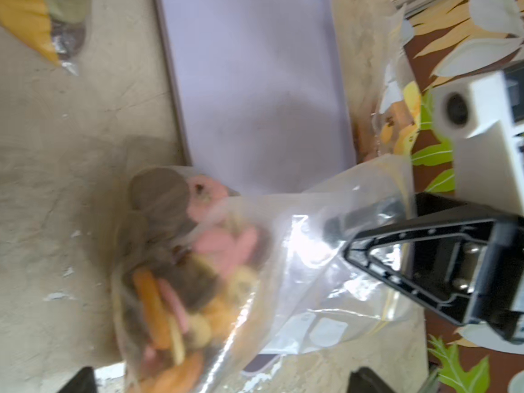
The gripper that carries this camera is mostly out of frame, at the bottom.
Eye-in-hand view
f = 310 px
Q1. How far is it, along the gripper's heading, from the fingertips to the lilac tray at [244, 0], in inches? Number only.
A1. 10.9

Q2. For alignment with the lilac tray at [244, 0], how much vertical motion in the tool frame does the gripper need, in inches?
A2. 5.0 up

Q3. How far is the fingertip position from the ziploc bag at [244, 304], in inches? Number only.
A3. 2.1

Q4. Does reaching the lilac tray at [244, 0] mean moving the hand left or right?
A4. right

